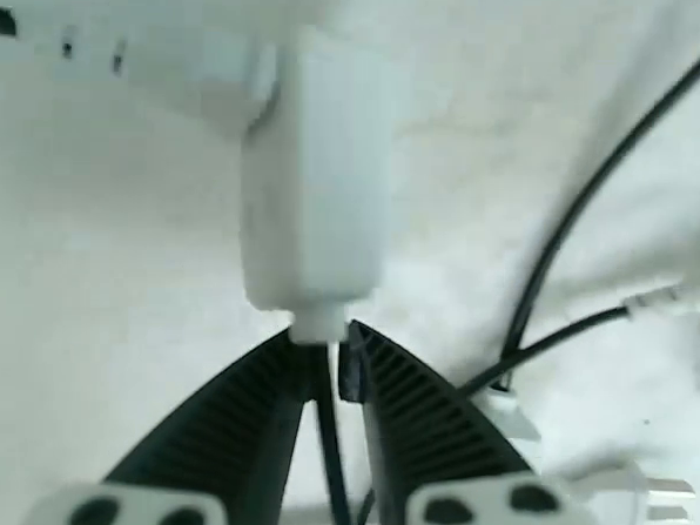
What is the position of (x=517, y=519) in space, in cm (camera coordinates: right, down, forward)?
(2.3, 3.5, 7.2)

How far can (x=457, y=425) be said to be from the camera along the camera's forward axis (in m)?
0.094

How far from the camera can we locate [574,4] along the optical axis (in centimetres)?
11.2

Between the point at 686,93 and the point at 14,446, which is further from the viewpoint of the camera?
the point at 14,446

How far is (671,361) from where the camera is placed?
154 mm

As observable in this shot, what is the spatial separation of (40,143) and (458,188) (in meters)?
0.096

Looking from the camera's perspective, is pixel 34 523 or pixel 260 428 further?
pixel 260 428

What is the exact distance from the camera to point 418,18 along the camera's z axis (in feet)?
0.367

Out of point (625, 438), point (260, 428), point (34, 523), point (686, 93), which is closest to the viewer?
point (34, 523)

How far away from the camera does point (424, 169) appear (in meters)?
0.126

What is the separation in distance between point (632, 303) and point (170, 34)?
5.15 inches

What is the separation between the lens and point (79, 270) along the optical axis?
13.3 centimetres

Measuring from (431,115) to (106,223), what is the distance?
81 millimetres

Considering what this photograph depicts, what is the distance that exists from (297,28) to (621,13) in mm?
69

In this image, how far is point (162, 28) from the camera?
4.37 inches

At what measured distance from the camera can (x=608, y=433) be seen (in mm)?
164

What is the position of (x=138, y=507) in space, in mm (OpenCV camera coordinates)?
(-29, 33, 73)

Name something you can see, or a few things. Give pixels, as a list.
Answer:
- white socket block [129,56]
- white plug [311,187]
